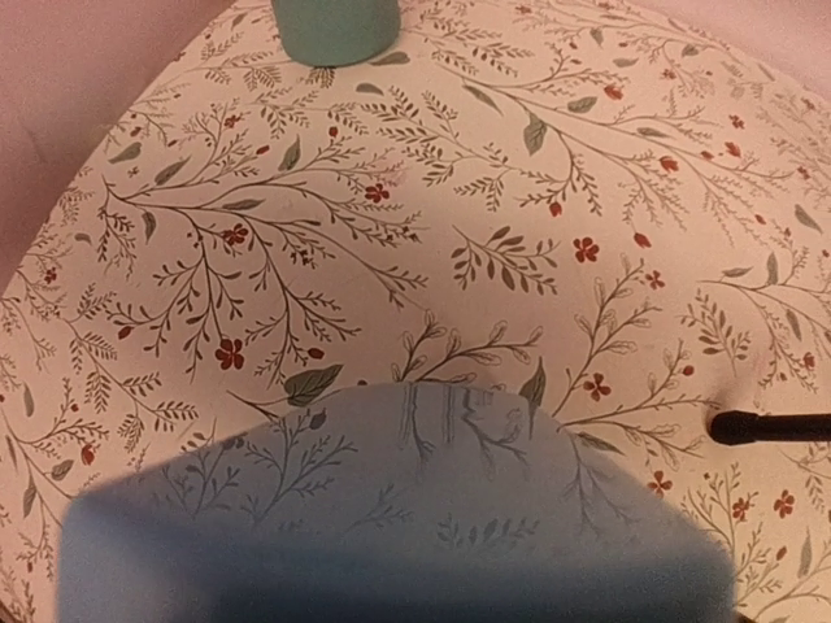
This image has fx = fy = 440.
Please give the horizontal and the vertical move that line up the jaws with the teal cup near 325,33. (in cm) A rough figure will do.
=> 6 cm to the left, 15 cm up
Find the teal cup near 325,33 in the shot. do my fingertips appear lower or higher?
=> Lower
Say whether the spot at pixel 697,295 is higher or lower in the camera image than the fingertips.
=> Higher
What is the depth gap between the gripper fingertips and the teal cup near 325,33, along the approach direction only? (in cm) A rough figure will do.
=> Around 27 cm
